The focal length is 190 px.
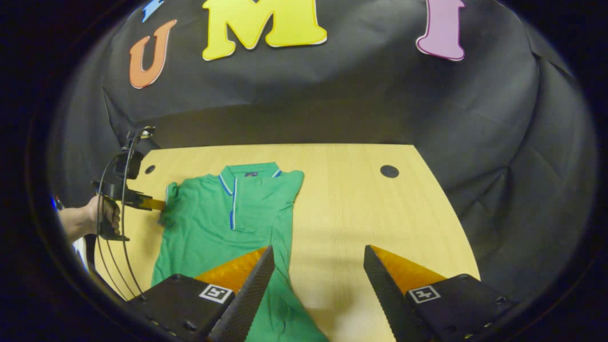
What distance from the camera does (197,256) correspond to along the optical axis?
283 mm

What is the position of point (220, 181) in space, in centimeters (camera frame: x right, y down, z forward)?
(-22.8, 3.3, 46.1)

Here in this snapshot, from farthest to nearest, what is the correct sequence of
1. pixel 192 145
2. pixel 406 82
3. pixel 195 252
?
pixel 192 145
pixel 406 82
pixel 195 252

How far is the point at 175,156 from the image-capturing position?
0.593 metres

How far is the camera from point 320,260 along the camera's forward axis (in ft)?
0.951

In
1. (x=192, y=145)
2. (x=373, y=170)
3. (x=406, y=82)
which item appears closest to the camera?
(x=406, y=82)

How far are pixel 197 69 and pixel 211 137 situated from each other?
0.277 metres

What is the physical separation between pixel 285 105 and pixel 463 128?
1.806ft

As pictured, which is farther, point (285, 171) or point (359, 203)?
point (285, 171)

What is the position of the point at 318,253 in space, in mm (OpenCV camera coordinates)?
(23, 169, 302)

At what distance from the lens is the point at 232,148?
0.603 m

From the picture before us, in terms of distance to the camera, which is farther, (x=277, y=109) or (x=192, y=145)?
(x=192, y=145)

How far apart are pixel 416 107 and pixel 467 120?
0.613ft

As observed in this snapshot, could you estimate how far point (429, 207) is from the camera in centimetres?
35.5

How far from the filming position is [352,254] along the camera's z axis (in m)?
0.294

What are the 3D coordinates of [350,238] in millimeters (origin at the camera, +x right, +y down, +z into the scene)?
(85, 147, 321)

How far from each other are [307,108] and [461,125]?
1.589 ft

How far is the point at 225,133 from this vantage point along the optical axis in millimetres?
564

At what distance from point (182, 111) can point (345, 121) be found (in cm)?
52.9

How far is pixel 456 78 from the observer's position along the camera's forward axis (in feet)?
1.004

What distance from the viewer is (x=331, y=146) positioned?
583 millimetres

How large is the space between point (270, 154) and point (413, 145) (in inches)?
19.43

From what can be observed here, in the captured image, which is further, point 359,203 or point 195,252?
point 359,203
